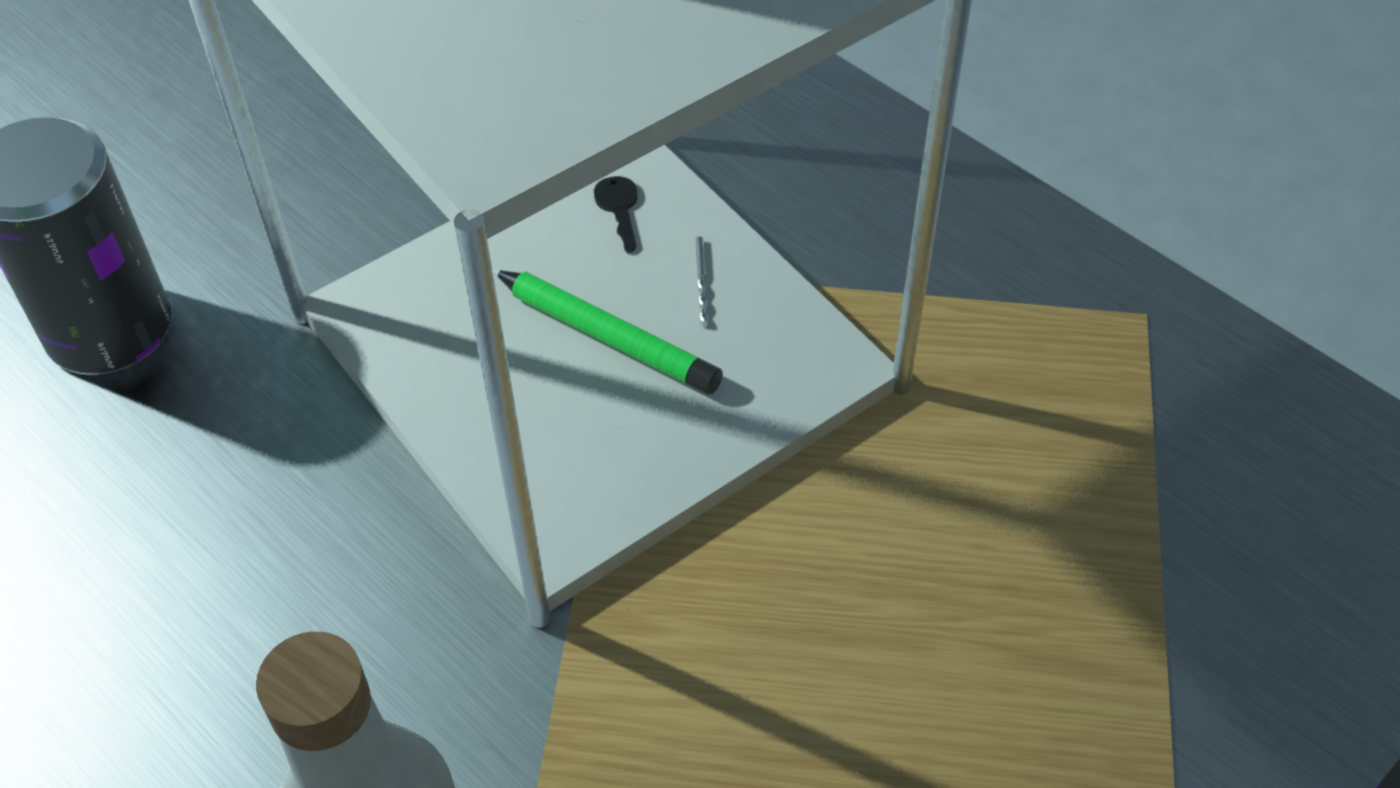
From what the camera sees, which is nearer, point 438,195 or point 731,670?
point 438,195

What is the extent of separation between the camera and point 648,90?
1.845 ft

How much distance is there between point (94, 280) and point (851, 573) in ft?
1.26

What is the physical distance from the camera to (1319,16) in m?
2.30

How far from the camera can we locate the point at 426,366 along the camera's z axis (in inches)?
31.85

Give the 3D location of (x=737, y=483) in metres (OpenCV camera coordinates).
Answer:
(0.018, 0.043, 0.772)

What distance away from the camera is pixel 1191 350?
32.63 inches

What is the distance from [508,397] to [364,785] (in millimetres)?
159

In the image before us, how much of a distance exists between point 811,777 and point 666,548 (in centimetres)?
13.0

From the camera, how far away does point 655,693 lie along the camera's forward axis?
2.343ft

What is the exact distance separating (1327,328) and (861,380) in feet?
4.42

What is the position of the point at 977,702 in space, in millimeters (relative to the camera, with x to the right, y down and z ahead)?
(122, 135, 710)

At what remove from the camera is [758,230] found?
0.88 meters

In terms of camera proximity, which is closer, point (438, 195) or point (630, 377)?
point (438, 195)

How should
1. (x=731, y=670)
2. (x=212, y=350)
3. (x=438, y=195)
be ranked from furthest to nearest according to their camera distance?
(x=212, y=350)
(x=731, y=670)
(x=438, y=195)

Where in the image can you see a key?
(618, 205)

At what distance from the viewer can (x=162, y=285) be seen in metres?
0.84

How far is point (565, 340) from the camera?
818mm
